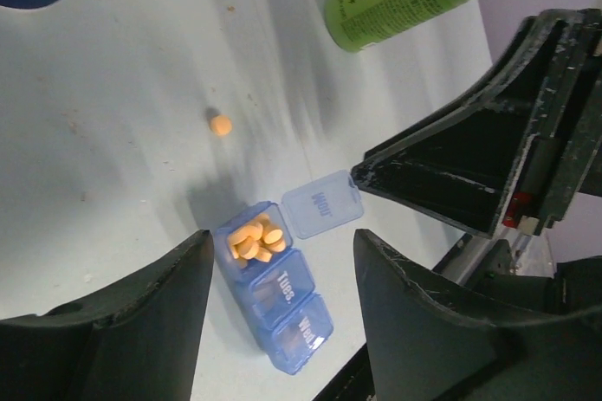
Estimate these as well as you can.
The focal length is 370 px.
Looking at the image, does the green bottle at (372, 11) sit to the right of the end effector? (Y/N) Y.
How much more forward travel do the fingers need to be level with the green bottle at (372, 11)? (in millimeters) No need to be exact. Spell it out. One hundred seventy-two millimetres.
What is the distance that the fingertips are from the translucent blue pill box at (272, 286)? (in millimeters) No need to be exact. Spell it out. Forty-nine millimetres.
